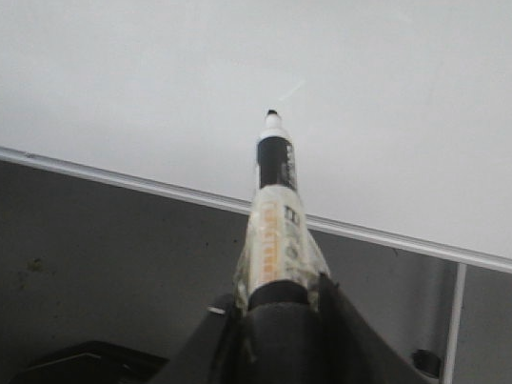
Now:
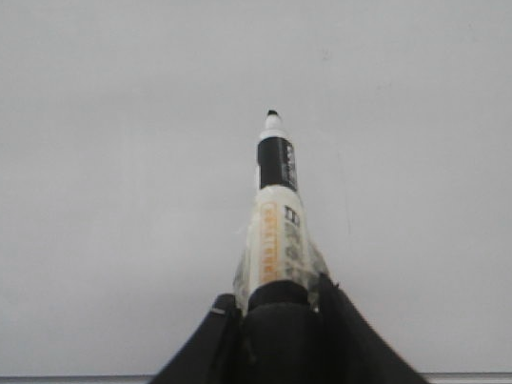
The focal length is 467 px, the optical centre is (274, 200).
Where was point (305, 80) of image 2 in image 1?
out of view
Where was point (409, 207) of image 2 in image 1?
[493, 87]
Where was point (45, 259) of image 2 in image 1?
[134, 61]
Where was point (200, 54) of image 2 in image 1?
out of view
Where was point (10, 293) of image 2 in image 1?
[95, 88]
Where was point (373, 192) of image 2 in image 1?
[465, 64]
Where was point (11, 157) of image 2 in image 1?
out of view
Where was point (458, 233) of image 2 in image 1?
out of view
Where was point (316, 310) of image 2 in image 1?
on the gripper
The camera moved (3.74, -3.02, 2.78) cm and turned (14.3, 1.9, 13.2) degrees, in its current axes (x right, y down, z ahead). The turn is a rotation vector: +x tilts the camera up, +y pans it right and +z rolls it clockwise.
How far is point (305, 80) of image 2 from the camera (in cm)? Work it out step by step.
In image 1: out of view, so can't triangulate
Estimated depth ~ 27.3 cm
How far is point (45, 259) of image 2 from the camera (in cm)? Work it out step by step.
In image 1: (134, 61)
Lens distortion: small
With the camera's turn undone = (134, 61) rotated by (-14.3, -1.9, -13.2) degrees = (108, 216)
Shift in x = 108 - 45 = 63 px
Pixels from centre = 108 - 274 = -166 px
Depth = (focal length * move right - pixels from centre * move ahead) / shift = (467 * 3.74 - (-166) * 2.78) / 63 = (1746.58 - (-461.48)) / 63 = 2208.06 / 63 = 35.0 cm
